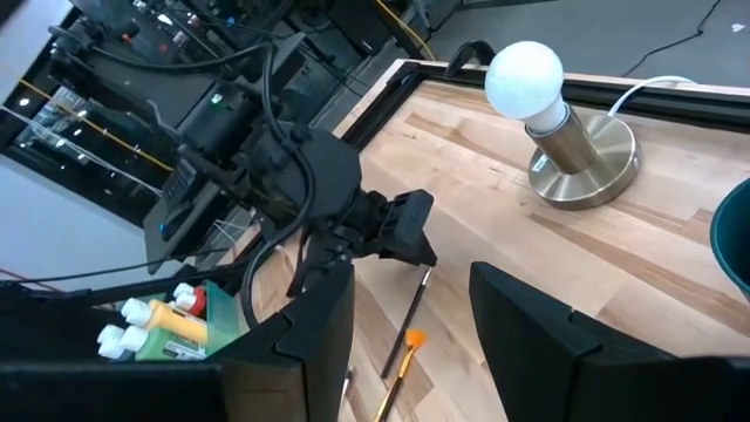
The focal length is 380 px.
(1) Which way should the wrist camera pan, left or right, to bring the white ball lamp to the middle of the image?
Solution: right
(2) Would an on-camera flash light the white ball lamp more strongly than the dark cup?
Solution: no
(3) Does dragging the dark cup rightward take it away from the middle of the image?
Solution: yes
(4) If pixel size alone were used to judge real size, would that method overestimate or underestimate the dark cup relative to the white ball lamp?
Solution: overestimate
